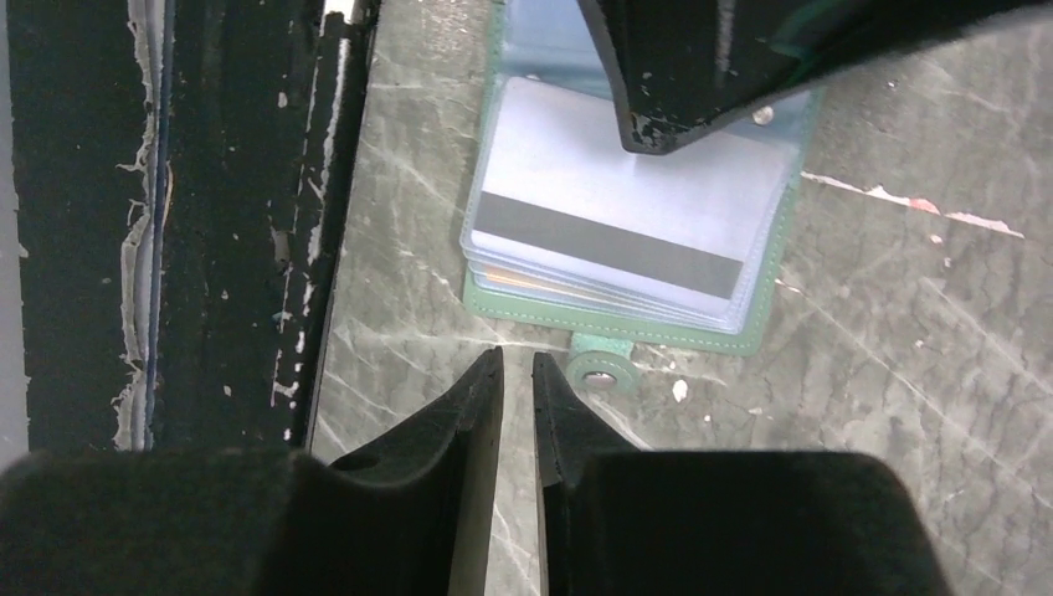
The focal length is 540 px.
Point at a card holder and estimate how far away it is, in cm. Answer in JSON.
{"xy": [745, 325], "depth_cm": 18.6}
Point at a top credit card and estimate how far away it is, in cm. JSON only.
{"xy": [584, 168], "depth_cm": 16.8}
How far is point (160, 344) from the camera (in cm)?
21.5
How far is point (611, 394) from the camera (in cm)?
20.2
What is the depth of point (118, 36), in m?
0.178
